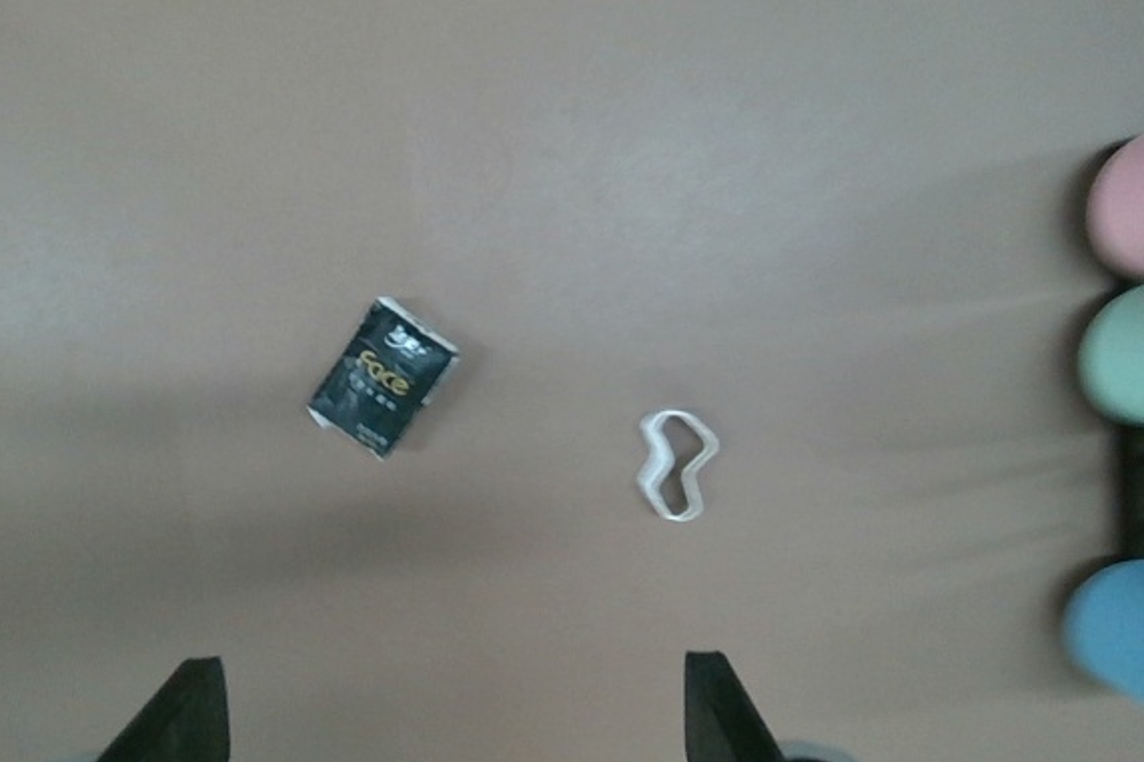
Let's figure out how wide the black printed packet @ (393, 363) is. 5.3 cm
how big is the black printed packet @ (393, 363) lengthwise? 7.6 cm
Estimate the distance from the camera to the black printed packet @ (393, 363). 43.6 cm
